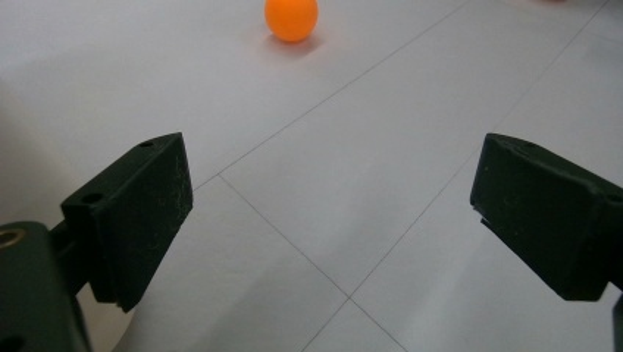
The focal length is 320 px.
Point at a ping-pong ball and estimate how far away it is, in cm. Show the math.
Pixel: (291, 15)
Opposite edges: (266, 21), (316, 21)
Apparent size = 316 - 266 = 50 px
Real size ≈ 3.6 cm
Depth = focal length · real size / apparent size = 320 · 3.6 / 50 = 23.0 cm
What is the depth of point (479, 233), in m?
0.15
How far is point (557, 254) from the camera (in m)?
0.07
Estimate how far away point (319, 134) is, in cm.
18.6
